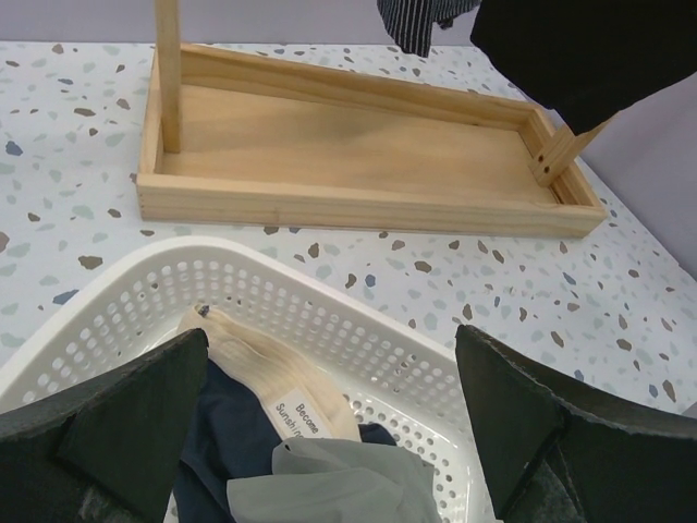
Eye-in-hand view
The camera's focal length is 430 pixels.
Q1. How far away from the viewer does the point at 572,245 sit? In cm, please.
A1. I'd say 59.0 cm.

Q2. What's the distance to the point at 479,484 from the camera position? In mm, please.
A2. Estimated at 353 mm.

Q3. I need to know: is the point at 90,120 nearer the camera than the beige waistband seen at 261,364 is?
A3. No

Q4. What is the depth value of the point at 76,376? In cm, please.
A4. I'd estimate 28.5 cm.

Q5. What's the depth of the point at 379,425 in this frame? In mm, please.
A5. I'd say 339 mm.

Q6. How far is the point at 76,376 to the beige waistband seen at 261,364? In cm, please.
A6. Around 12.5 cm, point to point.

